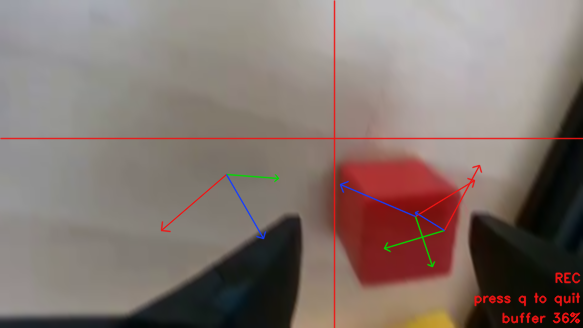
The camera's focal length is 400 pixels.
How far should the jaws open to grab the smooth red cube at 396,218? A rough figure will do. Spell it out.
Four centimetres
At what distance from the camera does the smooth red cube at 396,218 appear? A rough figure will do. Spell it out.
Eleven centimetres
